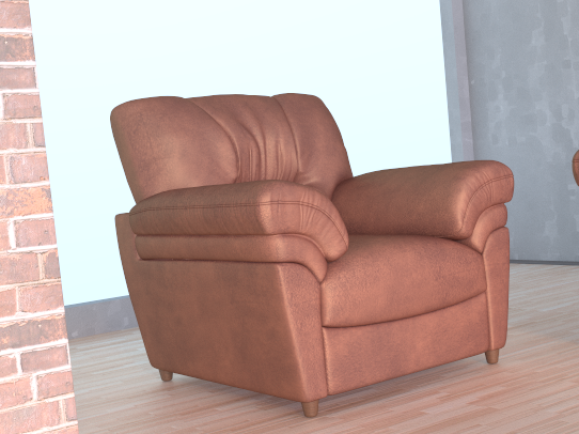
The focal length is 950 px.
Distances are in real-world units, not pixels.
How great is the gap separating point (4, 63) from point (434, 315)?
1.42 m

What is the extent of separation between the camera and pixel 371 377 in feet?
8.33

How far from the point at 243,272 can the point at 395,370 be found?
509 millimetres

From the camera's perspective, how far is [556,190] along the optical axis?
5134 millimetres

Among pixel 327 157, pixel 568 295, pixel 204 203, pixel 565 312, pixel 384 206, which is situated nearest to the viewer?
pixel 204 203

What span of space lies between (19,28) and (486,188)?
1500mm

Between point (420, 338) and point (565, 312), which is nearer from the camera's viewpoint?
point (420, 338)

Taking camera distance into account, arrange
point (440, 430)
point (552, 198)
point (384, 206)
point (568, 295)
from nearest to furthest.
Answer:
point (440, 430)
point (384, 206)
point (568, 295)
point (552, 198)

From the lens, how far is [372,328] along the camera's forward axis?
255 cm

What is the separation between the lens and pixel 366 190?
3.12 metres

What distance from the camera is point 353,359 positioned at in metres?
2.50

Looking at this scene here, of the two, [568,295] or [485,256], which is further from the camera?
[568,295]

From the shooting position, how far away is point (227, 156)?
3.03m

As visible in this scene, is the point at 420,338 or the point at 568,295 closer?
the point at 420,338

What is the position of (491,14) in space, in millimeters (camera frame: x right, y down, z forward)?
(1156, -1154, 5391)

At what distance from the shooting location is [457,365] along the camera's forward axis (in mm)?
2904

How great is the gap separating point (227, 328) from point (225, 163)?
24.6 inches

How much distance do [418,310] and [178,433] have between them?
734 millimetres

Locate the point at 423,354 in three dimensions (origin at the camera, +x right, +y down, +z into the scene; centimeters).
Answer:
(38, 39, 265)

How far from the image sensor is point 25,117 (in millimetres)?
1795

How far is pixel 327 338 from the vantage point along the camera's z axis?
2457 millimetres

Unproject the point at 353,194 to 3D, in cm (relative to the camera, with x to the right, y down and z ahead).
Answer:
(21, -8, 317)

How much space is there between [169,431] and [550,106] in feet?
11.0
